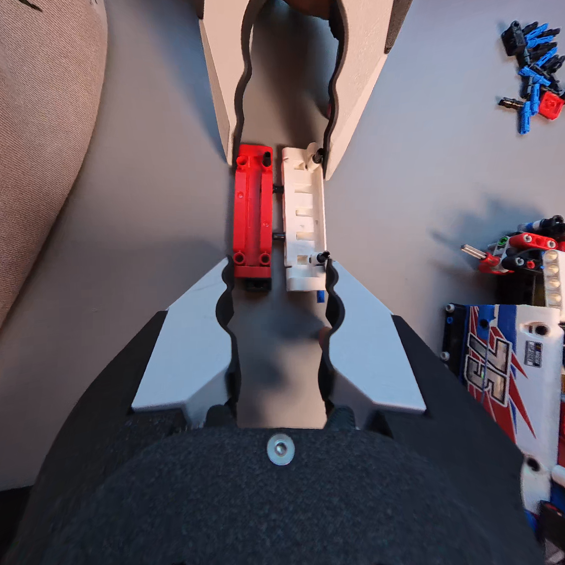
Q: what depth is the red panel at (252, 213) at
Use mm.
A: 155 mm.
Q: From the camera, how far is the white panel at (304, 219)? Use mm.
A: 158 mm.
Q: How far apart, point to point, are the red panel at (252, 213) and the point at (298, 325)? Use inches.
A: 3.1 in.
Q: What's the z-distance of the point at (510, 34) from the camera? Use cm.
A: 18.6 cm.
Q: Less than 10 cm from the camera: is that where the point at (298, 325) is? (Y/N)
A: N.
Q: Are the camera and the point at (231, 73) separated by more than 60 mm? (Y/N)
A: Y.
